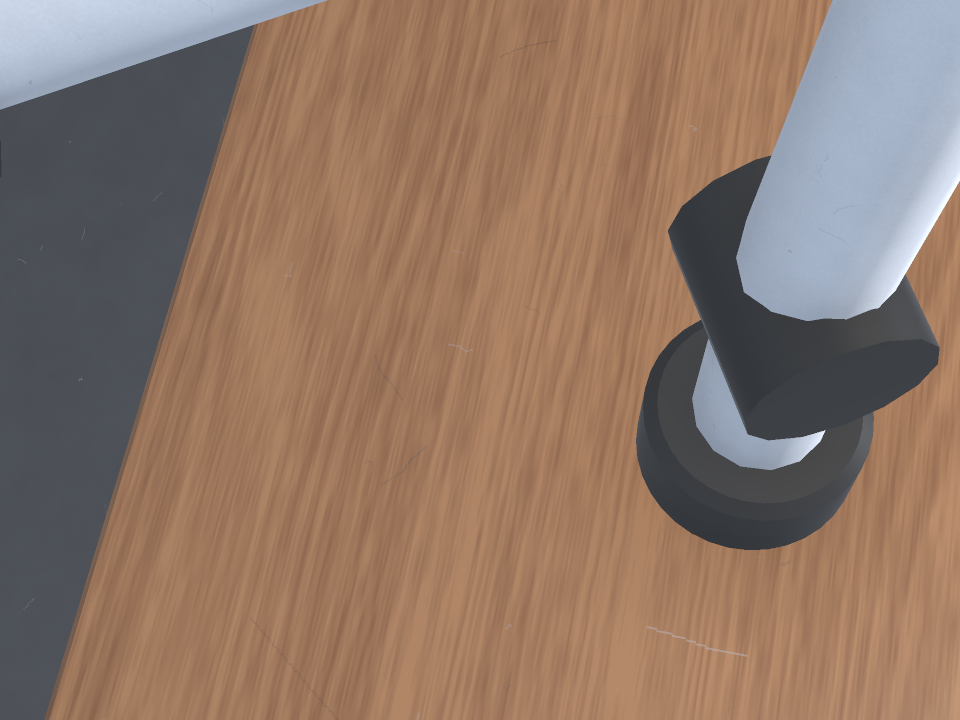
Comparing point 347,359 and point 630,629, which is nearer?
point 630,629

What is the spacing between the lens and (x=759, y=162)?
17.53 inches

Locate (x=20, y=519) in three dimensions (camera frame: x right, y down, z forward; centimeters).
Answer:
(-39.0, 13.5, 147.2)

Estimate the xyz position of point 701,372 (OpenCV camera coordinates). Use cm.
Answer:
(6.4, 0.4, 50.5)

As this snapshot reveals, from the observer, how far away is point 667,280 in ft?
1.912

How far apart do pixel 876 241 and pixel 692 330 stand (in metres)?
0.148

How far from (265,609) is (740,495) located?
0.149 m

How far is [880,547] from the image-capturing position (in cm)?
54.3

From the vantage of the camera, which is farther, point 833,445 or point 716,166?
point 716,166

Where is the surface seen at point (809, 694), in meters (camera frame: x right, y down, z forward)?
(0.099, 0.101, 0.523)

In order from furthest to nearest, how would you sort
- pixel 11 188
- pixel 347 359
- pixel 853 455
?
pixel 11 188 > pixel 347 359 > pixel 853 455

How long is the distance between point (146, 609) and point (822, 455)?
0.211m

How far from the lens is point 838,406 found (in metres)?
0.456

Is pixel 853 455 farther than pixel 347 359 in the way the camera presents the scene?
No

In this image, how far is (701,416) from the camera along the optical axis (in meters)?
0.514

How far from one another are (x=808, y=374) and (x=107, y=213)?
1.252m

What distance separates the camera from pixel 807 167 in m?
0.383

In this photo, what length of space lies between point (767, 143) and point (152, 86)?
114.4 cm

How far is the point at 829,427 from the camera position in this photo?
469 millimetres

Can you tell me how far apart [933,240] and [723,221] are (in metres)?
0.170

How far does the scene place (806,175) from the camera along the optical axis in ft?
1.263

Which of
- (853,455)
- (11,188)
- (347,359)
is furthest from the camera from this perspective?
(11,188)

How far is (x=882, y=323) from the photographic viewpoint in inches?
16.80
